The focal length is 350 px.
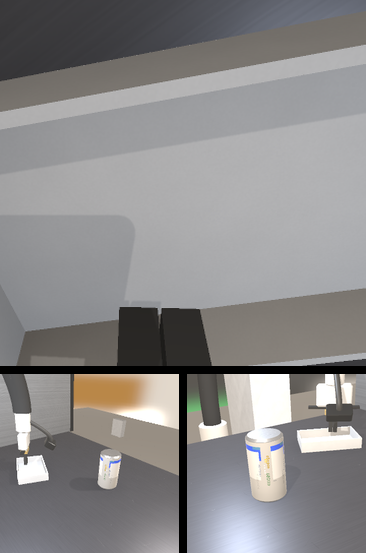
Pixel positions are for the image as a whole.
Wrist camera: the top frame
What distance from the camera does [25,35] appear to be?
3.10 inches

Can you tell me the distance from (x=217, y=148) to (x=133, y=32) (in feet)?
0.12

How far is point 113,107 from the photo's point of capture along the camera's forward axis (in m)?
0.07

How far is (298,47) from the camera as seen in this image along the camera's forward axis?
71 mm

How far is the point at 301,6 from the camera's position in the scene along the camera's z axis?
3.42 inches

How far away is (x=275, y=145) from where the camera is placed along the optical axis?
0.10m

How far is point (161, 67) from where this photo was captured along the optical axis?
0.239ft

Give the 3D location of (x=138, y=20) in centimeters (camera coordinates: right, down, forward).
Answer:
(-1.1, -3.8, 8.2)

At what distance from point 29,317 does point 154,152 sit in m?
0.08

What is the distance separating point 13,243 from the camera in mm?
107

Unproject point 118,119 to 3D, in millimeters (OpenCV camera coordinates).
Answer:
(-17, -17, 91)

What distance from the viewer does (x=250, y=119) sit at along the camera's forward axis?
3.81 inches

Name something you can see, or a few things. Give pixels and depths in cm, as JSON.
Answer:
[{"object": "tray", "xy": [186, 195], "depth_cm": 10.7}]

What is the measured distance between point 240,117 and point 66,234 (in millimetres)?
63
